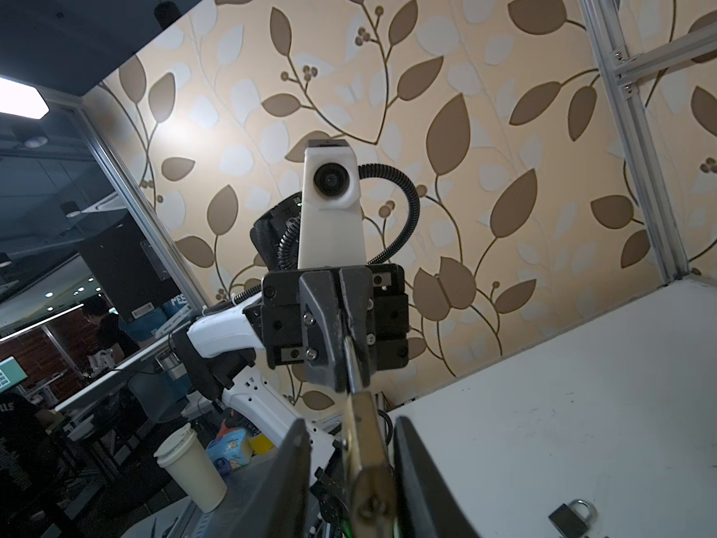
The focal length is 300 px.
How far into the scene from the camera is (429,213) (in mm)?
699

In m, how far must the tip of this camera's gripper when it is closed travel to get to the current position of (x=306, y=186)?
0.133

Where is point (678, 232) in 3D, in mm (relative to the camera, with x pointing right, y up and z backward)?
(686, 75, -657)

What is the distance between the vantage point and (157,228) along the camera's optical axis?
721 mm

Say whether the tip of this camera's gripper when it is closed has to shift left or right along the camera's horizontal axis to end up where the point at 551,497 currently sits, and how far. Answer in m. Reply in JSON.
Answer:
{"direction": "right", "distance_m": 0.272}

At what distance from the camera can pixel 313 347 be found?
18.8 cm

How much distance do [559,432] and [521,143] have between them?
52.9 centimetres

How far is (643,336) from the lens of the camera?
57.8 centimetres

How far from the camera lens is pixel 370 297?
0.577 ft

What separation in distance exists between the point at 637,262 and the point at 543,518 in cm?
59.5

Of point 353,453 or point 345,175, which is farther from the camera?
point 345,175

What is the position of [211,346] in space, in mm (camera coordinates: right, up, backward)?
(-217, -106, -443)

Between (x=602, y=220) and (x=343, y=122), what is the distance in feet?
2.033

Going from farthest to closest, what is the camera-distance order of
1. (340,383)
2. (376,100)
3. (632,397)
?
(376,100) → (632,397) → (340,383)

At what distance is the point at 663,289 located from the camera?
0.651 meters

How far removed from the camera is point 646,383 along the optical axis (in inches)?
19.81

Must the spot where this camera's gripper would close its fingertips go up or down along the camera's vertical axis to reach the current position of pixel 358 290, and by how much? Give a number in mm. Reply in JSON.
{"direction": "up", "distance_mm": 37}

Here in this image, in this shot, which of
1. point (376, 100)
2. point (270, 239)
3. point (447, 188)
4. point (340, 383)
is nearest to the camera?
point (340, 383)

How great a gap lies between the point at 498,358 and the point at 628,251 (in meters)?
0.374

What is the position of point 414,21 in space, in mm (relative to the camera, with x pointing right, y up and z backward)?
(114, 474, -606)

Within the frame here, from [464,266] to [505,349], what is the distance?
0.233 meters

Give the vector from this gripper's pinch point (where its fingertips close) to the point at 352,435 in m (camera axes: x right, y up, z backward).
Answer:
(0.001, 0.007, 0.014)

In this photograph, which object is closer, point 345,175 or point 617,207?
point 345,175

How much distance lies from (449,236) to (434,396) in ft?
1.158

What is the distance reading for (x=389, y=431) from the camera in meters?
0.662

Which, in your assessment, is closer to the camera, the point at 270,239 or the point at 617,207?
the point at 270,239

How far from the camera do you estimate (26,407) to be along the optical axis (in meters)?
1.958
